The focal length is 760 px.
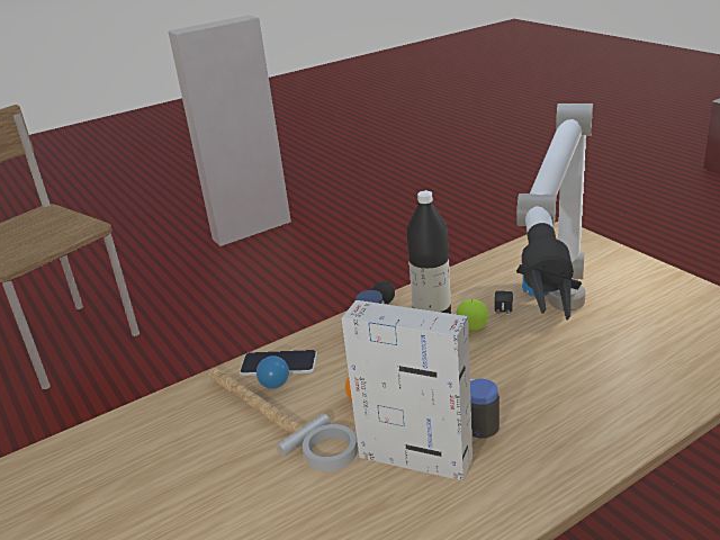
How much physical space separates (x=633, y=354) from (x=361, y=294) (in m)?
0.587

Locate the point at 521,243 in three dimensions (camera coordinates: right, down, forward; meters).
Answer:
(0.433, -0.071, 2.015)

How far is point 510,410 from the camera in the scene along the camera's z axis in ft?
4.712

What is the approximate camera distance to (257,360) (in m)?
1.649

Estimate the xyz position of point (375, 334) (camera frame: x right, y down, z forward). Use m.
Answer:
(0.024, 0.103, 1.209)

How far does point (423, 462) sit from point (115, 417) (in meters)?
0.643

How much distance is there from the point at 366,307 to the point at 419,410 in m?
0.191

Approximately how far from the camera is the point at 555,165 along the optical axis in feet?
4.746

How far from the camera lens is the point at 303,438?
1.400 meters

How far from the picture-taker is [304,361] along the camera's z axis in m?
1.628

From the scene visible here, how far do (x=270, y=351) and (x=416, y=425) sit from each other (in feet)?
1.698

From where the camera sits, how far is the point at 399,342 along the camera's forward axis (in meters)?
1.196

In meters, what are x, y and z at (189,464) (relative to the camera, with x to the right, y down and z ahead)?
(-0.311, 0.354, 1.399)

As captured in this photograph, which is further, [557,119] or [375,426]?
[557,119]

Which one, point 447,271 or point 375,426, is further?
point 447,271

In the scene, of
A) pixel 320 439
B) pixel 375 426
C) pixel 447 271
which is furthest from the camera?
pixel 447 271

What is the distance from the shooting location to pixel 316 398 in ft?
5.008

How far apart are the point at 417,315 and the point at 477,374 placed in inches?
15.58

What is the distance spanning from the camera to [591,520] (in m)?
1.940

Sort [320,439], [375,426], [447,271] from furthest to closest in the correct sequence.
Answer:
[447,271]
[320,439]
[375,426]

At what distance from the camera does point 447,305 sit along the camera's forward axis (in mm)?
1693

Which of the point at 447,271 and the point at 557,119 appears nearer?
the point at 557,119

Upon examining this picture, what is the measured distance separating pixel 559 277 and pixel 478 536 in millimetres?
446
